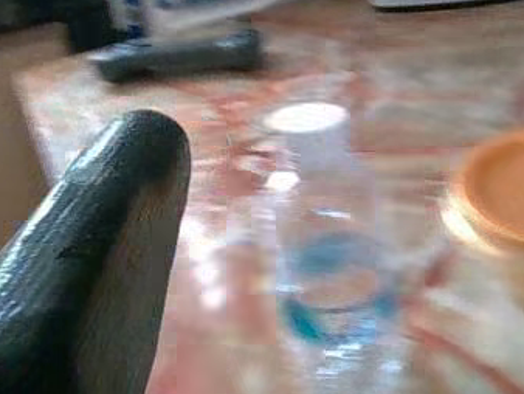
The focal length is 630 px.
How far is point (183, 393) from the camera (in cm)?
29.8
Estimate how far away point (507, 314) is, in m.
0.319
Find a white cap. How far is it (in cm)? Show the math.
Position in the image: (313, 129)
Endpoints: (281, 134), (349, 134)
Apparent size = 349 - 281 = 68 px
True size ≈ 2.7 cm
Depth = focal length × true size / apparent size = 630 × 2.7 / 68 = 25.0 cm
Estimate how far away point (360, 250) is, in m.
0.249
